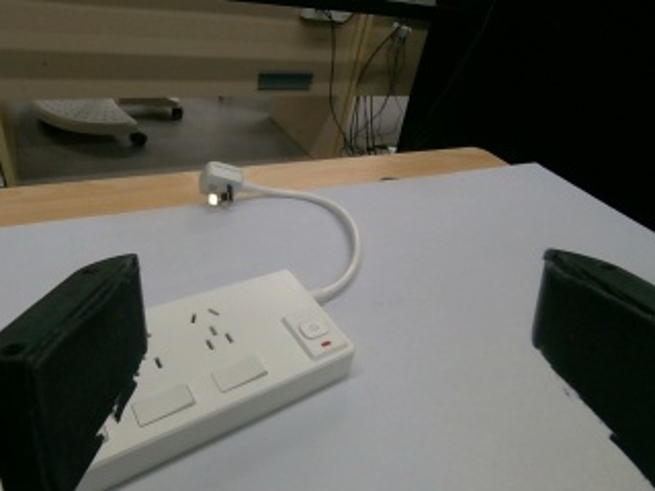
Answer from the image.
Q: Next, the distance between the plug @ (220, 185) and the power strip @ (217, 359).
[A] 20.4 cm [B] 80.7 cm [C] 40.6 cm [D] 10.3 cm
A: [A]
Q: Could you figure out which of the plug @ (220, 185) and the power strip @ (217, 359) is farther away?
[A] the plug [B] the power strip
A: [A]
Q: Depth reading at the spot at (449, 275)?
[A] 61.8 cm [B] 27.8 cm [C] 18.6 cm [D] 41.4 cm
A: [D]
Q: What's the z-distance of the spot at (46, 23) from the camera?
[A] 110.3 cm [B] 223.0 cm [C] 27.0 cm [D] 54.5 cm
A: [A]
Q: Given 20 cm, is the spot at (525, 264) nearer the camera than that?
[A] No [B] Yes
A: [A]
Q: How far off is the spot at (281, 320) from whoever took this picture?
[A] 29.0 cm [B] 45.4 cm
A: [A]
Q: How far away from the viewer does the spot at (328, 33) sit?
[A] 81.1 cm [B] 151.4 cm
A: [B]
